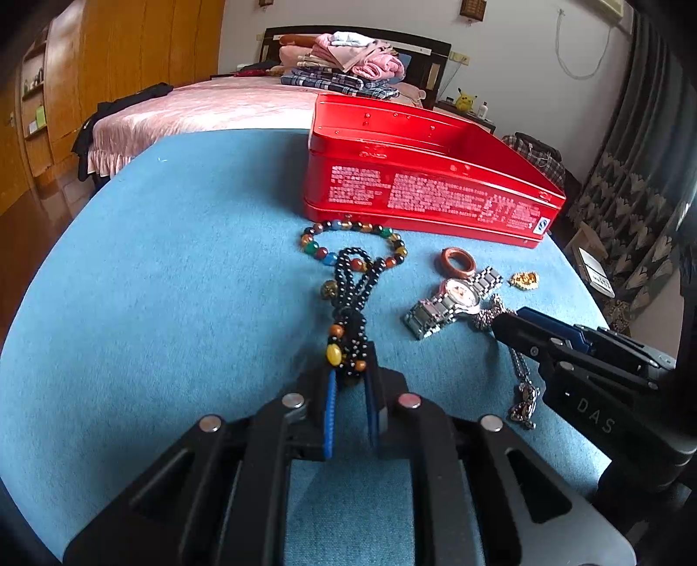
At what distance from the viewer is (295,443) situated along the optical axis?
0.065 metres

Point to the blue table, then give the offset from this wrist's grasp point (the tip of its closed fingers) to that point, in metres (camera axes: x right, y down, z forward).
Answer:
(174, 261), offset (-0.115, -0.051, 0.018)

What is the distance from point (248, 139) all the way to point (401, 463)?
389mm

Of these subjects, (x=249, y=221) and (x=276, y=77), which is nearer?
(x=249, y=221)

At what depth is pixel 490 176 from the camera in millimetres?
171

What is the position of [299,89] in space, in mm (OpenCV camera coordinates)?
(-243, -938, 1011)

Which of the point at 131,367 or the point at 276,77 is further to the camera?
the point at 276,77

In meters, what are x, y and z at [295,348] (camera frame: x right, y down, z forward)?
(-0.027, 0.031, 0.126)

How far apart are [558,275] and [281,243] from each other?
10.28 inches

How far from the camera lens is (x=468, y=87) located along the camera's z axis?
63.39 inches

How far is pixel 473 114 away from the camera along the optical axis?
1.540m

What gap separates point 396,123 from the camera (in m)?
0.335

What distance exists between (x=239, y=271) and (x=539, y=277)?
0.810 ft

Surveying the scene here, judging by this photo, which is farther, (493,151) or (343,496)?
(493,151)

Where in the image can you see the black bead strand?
[354,301]

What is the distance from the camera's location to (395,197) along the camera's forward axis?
0.605 ft

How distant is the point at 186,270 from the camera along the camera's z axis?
14.6 centimetres

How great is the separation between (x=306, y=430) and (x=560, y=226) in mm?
2333

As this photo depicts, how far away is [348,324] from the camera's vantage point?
4.76 inches
